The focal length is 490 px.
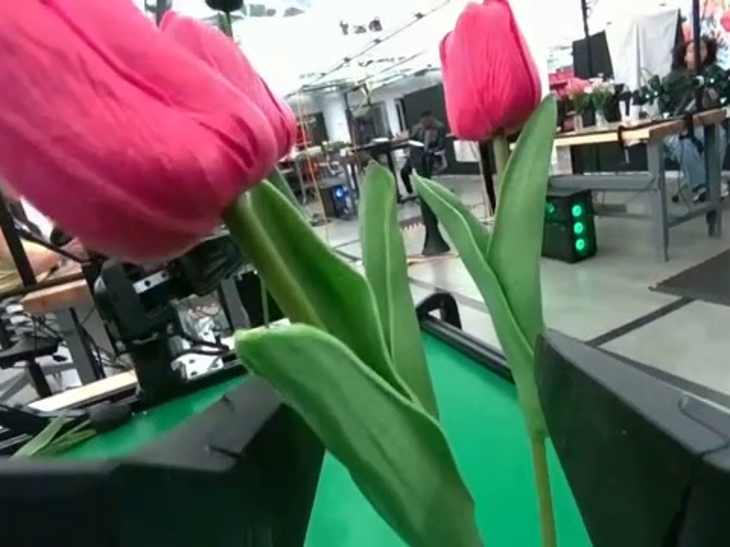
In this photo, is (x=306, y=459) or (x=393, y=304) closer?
(x=306, y=459)

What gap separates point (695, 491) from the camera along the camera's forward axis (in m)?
0.059

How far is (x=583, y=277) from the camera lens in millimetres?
2996

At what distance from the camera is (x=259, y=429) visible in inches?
2.54

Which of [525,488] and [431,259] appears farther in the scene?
[431,259]

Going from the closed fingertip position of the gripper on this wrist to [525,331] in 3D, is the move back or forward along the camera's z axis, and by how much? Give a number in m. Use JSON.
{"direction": "forward", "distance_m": 0.044}

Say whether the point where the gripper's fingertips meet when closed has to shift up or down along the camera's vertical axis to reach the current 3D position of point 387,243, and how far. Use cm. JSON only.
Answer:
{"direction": "up", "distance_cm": 2.6}

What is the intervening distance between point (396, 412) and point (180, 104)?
6.0cm

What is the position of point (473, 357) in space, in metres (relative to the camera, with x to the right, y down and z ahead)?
(0.134, 0.104, 0.605)

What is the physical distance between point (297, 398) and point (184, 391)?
26.52 inches

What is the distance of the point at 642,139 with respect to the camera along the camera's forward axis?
277.0 centimetres

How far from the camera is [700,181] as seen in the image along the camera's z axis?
10.234 feet

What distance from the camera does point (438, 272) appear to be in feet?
12.228

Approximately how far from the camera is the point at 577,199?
10.542 feet

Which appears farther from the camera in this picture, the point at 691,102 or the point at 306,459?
the point at 691,102

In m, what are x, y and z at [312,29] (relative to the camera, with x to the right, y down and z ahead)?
(-0.556, -2.605, 5.260)

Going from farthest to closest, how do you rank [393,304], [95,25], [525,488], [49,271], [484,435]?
[49,271], [484,435], [525,488], [393,304], [95,25]

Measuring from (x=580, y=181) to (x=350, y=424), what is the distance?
3.609 m

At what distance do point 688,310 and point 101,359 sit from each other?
2.594 metres

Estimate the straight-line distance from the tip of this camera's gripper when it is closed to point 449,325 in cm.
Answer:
58.9

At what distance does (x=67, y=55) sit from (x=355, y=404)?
0.064 m

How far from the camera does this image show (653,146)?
9.224 feet

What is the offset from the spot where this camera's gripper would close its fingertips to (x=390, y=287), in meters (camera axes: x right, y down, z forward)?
(-0.008, -0.014, 0.024)

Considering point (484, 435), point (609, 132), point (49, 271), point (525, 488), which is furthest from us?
point (609, 132)

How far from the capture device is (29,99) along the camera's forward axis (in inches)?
2.58

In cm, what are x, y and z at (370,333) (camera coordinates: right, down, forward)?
(0.1, 1.2, 10.3)

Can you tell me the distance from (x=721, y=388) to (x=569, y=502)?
178.5 centimetres
